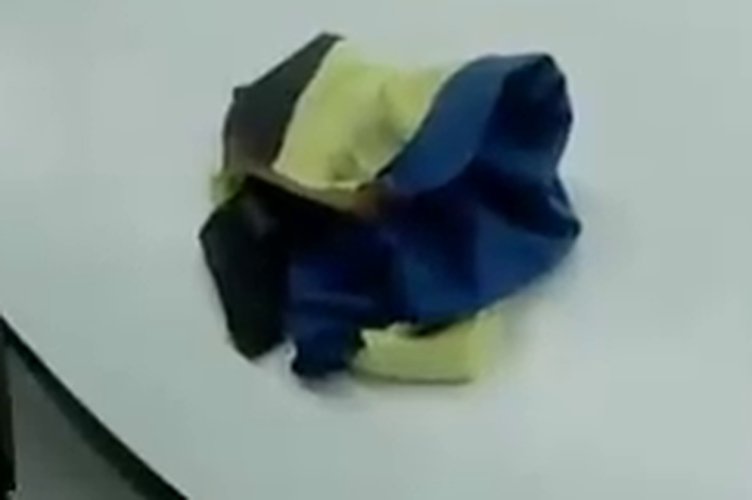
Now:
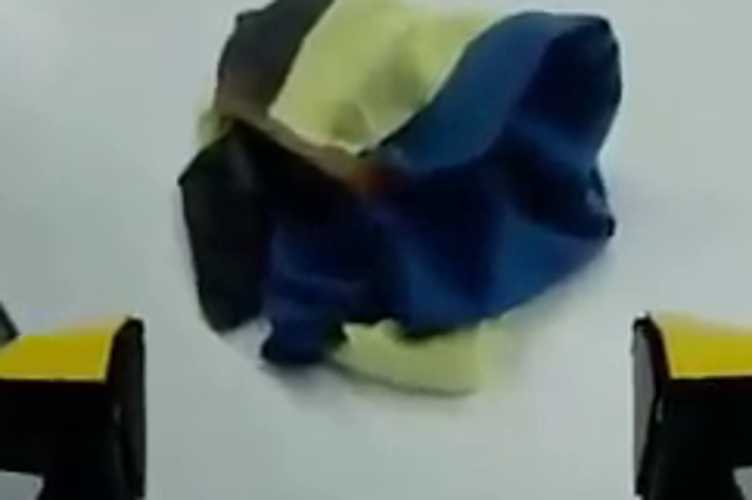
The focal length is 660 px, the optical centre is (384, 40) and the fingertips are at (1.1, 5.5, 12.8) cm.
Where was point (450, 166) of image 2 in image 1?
[432, 188]
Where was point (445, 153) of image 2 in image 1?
[428, 178]
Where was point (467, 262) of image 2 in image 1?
[457, 265]
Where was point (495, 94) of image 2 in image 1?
[464, 127]
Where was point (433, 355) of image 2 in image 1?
[440, 347]
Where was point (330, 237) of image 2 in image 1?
[340, 261]
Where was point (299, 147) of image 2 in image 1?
[304, 191]
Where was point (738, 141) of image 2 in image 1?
[682, 147]
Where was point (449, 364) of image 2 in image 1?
[452, 355]
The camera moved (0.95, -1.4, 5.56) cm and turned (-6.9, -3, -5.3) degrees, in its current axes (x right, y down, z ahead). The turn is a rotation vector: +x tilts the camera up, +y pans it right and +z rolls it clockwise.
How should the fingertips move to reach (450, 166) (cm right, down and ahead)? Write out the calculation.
Match in image 1: (432, 188)
Lens distortion: small
Corrected for the turn = (432, 188) rotated by (6.9, 3, 5.3) degrees = (456, 112)
Parallax in y = 112 - 166 = -54 px
Pixels from centre = 112 - 40 = 72 px
Depth = (focal length * move down - pixels from centre * move ahead) / parallax = (660 * (-1.4) - 72 * 5.56) / (-54) = (-924 - 400.32) / (-54) = -1324.32 / (-54) = 24.5 cm
Right of the camera ≈ 2.5 cm
Down from the camera ≈ 4.8 cm
Offset = (right, down, depth) - fingertips = (2.5, 4.8, 24.5) - (1.1, 5.5, 12.8) = (1.4, -0.7, 11.7) cm
Is that point where the fingertips would close? no
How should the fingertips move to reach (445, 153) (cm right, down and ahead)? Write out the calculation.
Match in image 1: (428, 178)
Lens distortion: small
Corrected for the turn = (428, 178) rotated by (6.9, 3, 5.3) degrees = (453, 102)
Parallax in y = 102 - 153 = -51 px
Pixels from centre = 102 - 40 = 62 px
Depth = (focal length * move down - pixels from centre * move ahead) / parallax = (660 * (-1.4) - 62 * 5.56) / (-51) = (-924 - 344.72) / (-51) = -1268.72 / (-51) = 24.9 cm
Right of the camera = (x - centre x) * depth / focal length = (445 - 384) * 24.9 / 660 = 2.3 cm
Down from the camera = (y - centre y) * depth / focal length = (153 - 40) * 24.9 / 660 = 4.3 cm
Offset = (right, down, depth) - fingertips = (2.3, 4.3, 24.9) - (1.1, 5.5, 12.8) = (1.2, -1.2, 12.1) cm
Is that point where the fingertips would close? no
